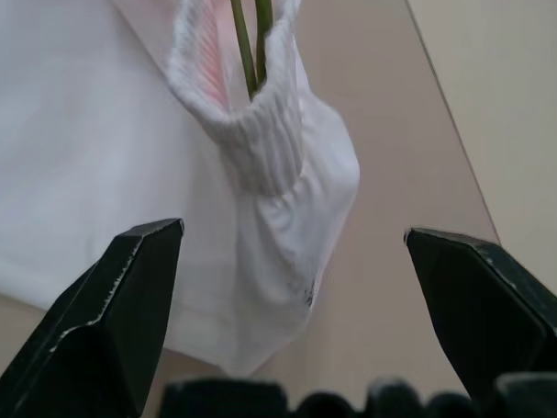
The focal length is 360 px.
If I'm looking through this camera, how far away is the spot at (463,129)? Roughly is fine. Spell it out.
thirty centimetres
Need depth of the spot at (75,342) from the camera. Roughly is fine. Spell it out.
six centimetres
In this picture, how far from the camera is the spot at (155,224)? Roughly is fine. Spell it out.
nine centimetres
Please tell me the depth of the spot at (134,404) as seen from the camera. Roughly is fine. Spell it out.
seven centimetres
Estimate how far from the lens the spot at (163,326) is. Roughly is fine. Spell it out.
eight centimetres
